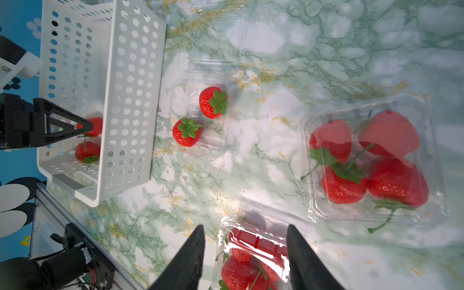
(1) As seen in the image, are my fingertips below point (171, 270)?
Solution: no
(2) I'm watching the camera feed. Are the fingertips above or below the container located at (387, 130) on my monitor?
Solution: below
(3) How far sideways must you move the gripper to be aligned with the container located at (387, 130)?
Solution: 12.7 cm right
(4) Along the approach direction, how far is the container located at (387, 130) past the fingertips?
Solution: 6.9 cm
